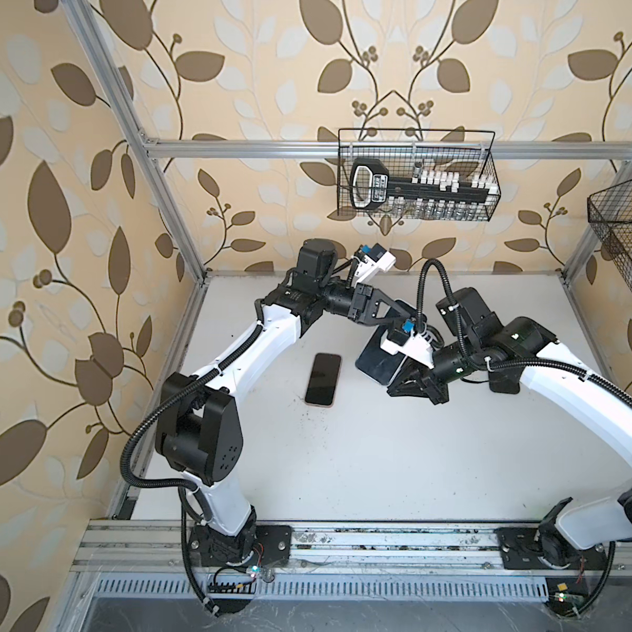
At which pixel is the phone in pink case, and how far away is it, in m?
(322, 385), 0.969 m
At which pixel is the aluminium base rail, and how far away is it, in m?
(283, 559), 0.739 m
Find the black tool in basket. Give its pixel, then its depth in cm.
(372, 187), 85.3 cm
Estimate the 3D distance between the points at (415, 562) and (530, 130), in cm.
96.4
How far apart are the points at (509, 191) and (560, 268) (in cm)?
37.1
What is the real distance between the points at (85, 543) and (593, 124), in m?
1.414
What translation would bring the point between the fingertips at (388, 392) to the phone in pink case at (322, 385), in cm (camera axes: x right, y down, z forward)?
-14.5, 4.0, 27.5
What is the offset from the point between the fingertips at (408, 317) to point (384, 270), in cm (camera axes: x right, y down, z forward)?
-4.3, -8.6, 1.6
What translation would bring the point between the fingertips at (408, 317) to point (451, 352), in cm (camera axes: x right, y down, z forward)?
5.9, 5.5, -6.9
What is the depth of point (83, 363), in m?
0.765
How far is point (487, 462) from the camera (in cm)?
86.5
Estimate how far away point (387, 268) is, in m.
0.705
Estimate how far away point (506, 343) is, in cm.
52.3
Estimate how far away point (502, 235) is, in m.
1.143
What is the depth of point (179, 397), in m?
0.470
